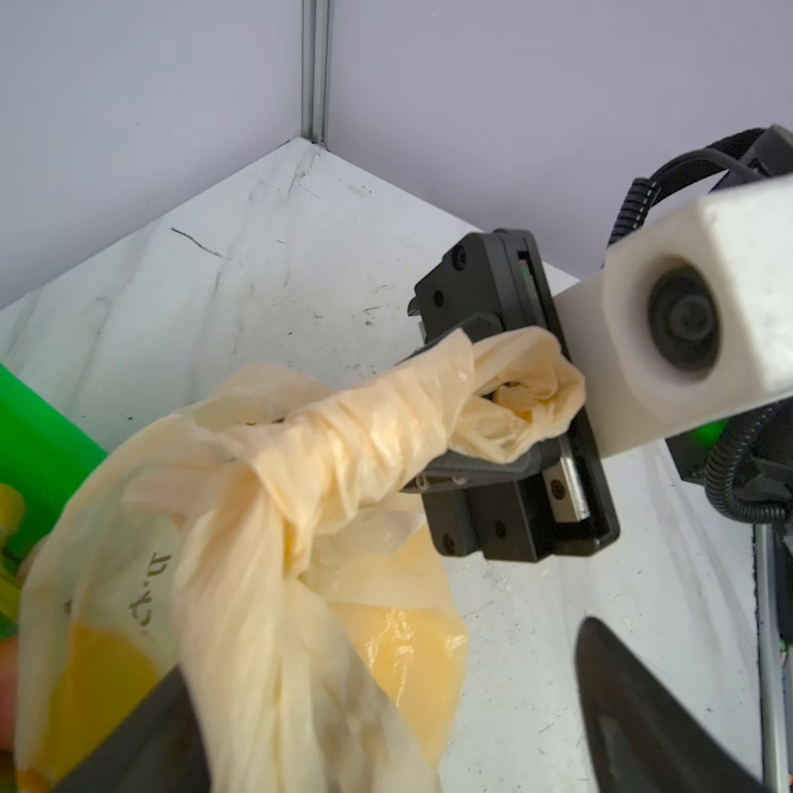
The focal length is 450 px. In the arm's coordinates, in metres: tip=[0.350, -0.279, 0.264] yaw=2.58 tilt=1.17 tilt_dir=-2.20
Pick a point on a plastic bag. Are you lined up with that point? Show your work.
Plastic bag: pixel (285, 494)
Going straight down, the gripper lands at: (341, 741)
Gap right in the image ≈ -0.028 m
Gap up in the image ≈ 0.016 m
Image right, in the arm's axes = (cos(yaw), sin(yaw)) = (cos(2.58), sin(2.58)) = (-0.846, 0.533)
Image up, in the arm's axes = (-sin(yaw), cos(yaw)) = (-0.533, -0.846)
Move = gap right × image right + gap up × image up = -0.028 × (-0.846, 0.533) + 0.016 × (-0.533, -0.846) = (0.015, -0.028) m
New position = tip + move = (0.350, -0.279) + (0.015, -0.028) = (0.365, -0.307) m
Distance to move = √(0.015² + (-0.028)²) = 0.032 m
Lined up (within 0.02 m)? 0.032 ≥ 0.02, so no
